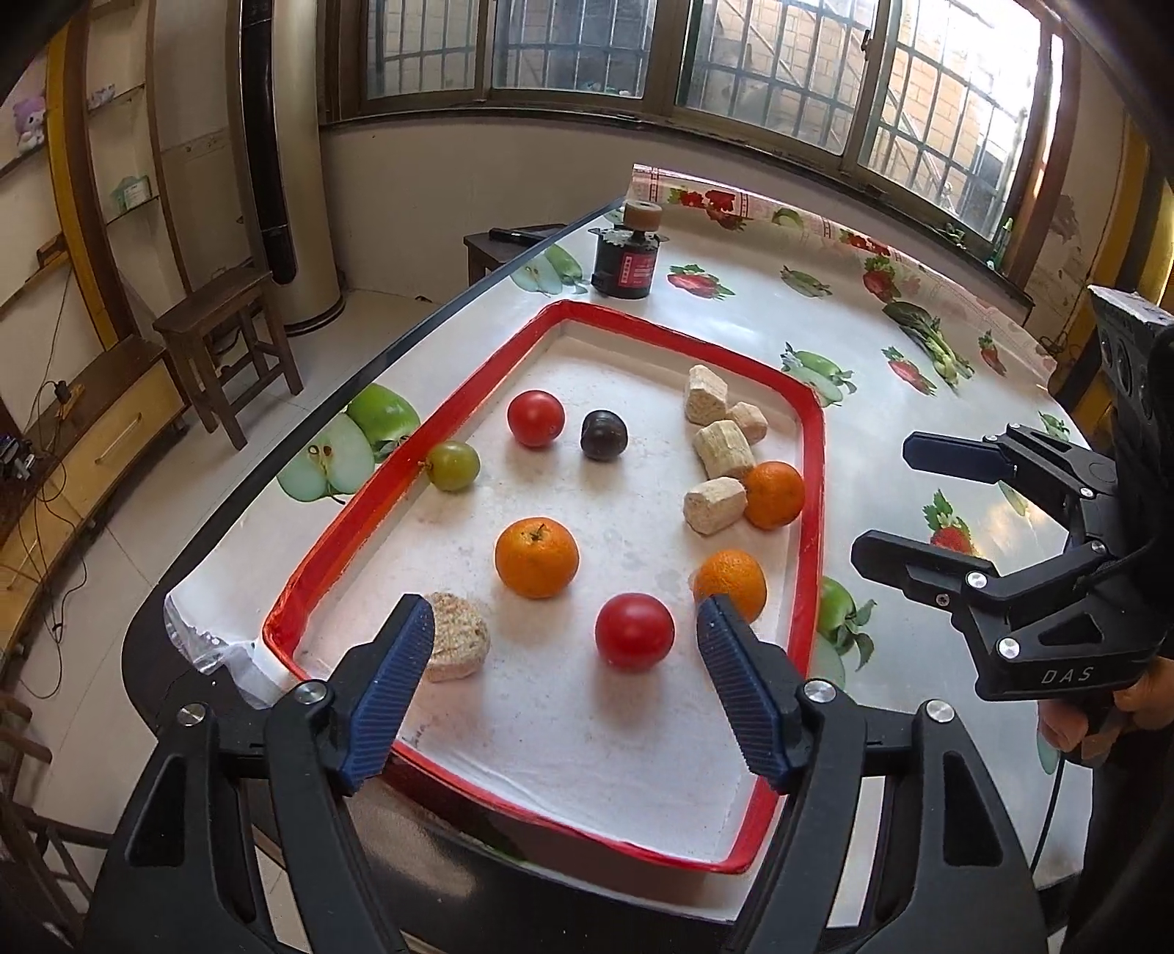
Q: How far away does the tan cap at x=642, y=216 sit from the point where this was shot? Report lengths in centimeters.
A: around 34.6 centimeters
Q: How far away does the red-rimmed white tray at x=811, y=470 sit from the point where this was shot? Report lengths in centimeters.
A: around 24.7 centimeters
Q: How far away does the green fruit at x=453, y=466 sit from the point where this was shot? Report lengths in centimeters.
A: around 22.0 centimeters
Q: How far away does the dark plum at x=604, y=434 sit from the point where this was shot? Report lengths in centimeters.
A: around 24.3 centimeters
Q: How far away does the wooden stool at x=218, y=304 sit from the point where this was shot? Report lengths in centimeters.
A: around 96.4 centimeters
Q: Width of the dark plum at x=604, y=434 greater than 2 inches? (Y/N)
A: N
